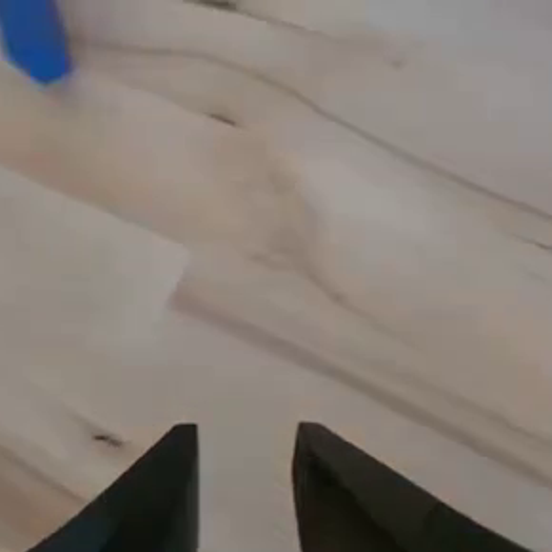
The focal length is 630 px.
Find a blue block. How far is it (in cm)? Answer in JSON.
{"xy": [27, 40], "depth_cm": 21.1}
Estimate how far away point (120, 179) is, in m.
0.223
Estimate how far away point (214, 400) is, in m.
0.210
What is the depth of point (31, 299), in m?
0.232
